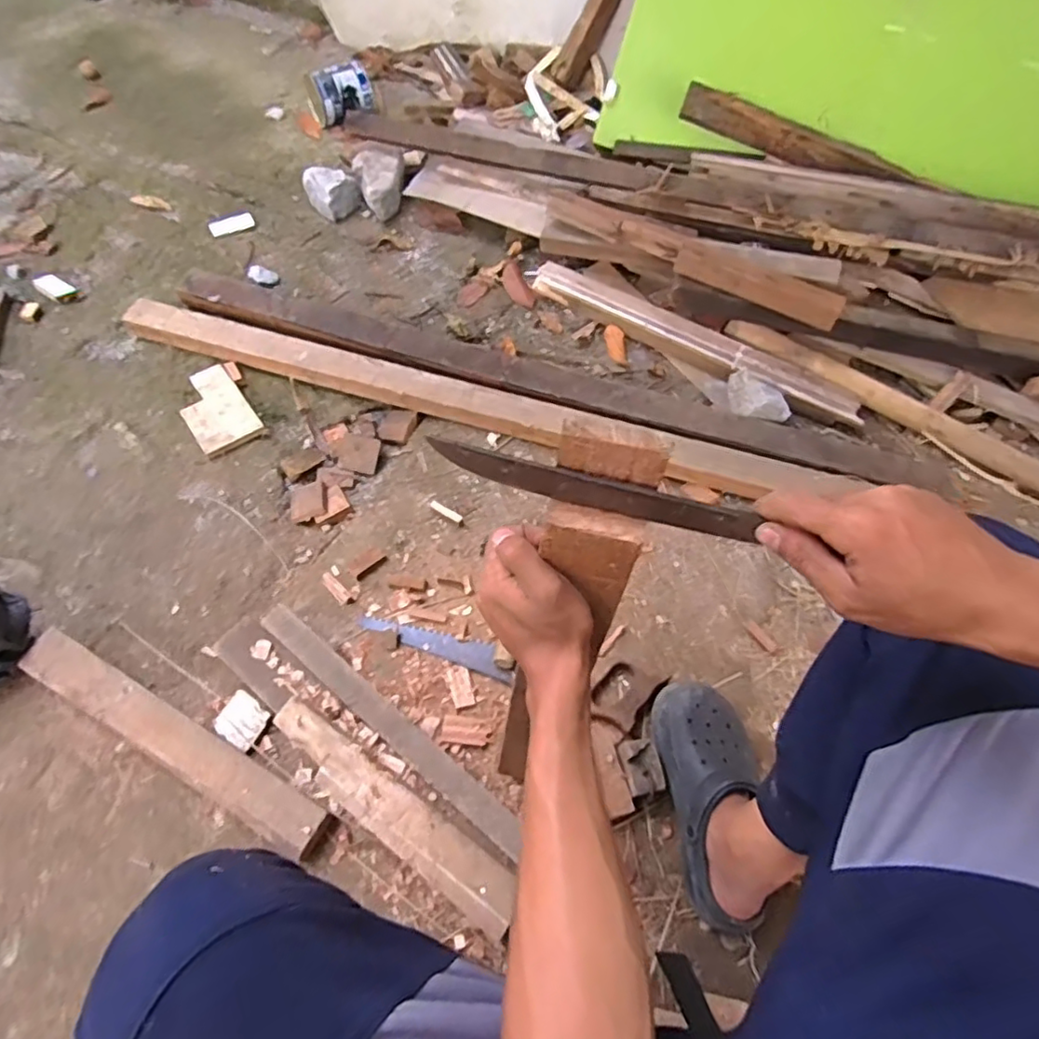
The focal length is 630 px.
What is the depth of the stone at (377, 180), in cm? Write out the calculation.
Edge pixels: (377, 145), (378, 221)
Physical size ≈ 16.6 cm
Size in pixels = √((378 - 377)² + (221 - 145)²) = 76 px
Depth = focal length × physical size / size in pixels = 630 × 16.6 / 76 = 137.6 cm
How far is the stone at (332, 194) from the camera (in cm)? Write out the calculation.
Edge pixels: (304, 192), (361, 192)
Physical size ≈ 12.4 cm
Size in pixels = 361 - 304 = 57 px
Depth = focal length × physical size / size in pixels = 630 × 12.4 / 57 = 137.1 cm
